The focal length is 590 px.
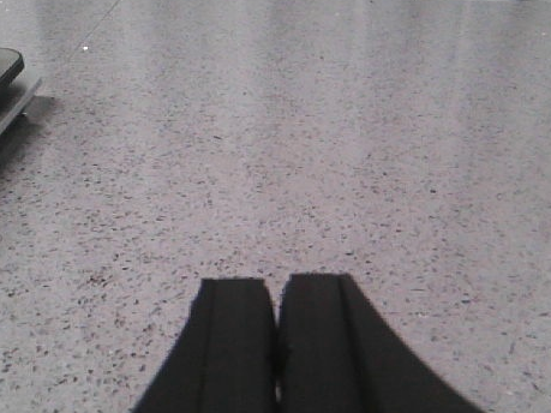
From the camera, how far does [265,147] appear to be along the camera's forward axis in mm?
344

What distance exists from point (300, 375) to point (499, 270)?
0.195m

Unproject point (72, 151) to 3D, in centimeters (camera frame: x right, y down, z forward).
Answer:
(-11.4, -3.1, 33.0)

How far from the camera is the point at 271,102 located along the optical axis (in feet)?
1.315

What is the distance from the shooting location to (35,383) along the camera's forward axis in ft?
0.649

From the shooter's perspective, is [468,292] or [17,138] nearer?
[468,292]

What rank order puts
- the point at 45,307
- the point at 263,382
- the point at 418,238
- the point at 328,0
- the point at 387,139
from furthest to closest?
the point at 328,0
the point at 387,139
the point at 418,238
the point at 45,307
the point at 263,382

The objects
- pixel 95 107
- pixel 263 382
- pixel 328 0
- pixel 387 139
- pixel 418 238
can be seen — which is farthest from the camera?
pixel 328 0

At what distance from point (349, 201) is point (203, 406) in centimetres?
22.8

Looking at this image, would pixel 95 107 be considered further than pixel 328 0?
No

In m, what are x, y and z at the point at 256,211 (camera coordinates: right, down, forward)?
(-0.009, 0.003, 0.287)

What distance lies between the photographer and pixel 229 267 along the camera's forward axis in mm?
251

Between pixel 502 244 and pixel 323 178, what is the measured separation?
9.3 centimetres

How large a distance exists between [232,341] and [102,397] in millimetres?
122

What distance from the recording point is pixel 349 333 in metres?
0.092

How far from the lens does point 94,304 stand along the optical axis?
22.9 cm

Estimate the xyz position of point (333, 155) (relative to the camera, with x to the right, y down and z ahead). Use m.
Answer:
(0.033, -0.029, 0.339)

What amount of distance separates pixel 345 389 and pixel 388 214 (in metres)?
0.213

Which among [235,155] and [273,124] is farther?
[273,124]

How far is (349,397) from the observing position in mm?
81

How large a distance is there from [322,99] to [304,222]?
153mm

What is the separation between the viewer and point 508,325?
230mm

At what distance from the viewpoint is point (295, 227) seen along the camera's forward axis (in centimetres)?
27.7
